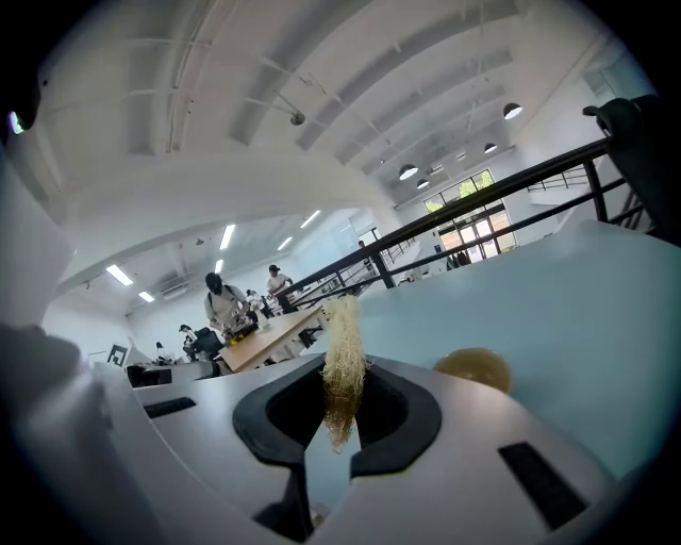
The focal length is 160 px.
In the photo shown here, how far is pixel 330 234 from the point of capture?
239.95 inches

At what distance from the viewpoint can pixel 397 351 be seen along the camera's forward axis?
0.37 m

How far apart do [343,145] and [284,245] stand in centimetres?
422.4

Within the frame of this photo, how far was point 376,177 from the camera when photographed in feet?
17.53

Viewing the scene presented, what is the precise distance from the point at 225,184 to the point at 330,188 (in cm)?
239.4

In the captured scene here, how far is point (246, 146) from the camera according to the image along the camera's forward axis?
2163 mm

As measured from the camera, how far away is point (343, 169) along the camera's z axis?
428.2cm

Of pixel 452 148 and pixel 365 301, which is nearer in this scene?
pixel 365 301

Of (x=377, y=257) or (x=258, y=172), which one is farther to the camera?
(x=258, y=172)

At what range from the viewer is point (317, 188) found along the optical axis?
3.26m

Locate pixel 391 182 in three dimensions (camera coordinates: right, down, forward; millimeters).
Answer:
(2032, -3696, 5800)

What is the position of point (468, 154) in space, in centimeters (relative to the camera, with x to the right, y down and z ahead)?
(437.4, -407.8, 383.3)

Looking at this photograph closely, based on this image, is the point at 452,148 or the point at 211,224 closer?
the point at 211,224

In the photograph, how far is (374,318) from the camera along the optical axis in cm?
61.2

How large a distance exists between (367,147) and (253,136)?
9.815 ft

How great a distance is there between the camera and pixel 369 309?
72.5 cm

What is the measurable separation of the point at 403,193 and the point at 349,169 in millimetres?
2849

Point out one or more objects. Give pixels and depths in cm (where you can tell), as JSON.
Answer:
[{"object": "rounded amber dome", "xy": [474, 369]}, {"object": "stringy straw-coloured scrubber", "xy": [343, 363], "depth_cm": 8.6}]
